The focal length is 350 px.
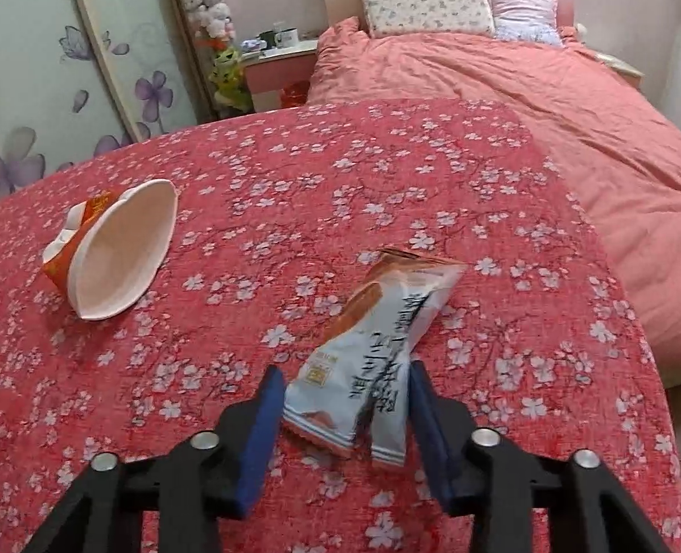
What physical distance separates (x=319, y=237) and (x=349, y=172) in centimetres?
6.1

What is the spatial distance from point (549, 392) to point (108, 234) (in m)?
0.208

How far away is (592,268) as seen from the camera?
14.6cm

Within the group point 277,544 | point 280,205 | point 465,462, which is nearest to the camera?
point 465,462

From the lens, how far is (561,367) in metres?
0.118

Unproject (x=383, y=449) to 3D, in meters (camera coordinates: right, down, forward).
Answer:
(0.014, 0.056, 0.105)

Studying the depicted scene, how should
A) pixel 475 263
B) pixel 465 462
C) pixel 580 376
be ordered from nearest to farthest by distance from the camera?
pixel 465 462 → pixel 580 376 → pixel 475 263

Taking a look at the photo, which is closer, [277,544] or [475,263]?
[277,544]

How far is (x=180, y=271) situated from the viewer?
0.587 ft

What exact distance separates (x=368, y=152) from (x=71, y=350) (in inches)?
8.92

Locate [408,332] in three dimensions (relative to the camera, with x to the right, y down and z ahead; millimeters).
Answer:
(24, 19, 119)

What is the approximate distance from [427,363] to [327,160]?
15.7 cm

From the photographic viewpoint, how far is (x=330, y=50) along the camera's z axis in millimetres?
1276

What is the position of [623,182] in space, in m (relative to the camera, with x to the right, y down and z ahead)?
(0.623, -0.213, 0.569)

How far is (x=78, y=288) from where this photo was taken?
0.444 feet

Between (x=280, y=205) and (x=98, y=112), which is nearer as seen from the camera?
(x=280, y=205)

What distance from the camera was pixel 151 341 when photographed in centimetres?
15.1

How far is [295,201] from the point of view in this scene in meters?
0.204

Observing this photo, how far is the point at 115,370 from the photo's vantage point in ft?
0.468

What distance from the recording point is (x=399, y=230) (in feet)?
0.581

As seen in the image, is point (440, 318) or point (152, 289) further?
point (152, 289)

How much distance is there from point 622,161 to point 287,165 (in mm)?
863

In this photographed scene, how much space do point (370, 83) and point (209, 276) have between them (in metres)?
1.021
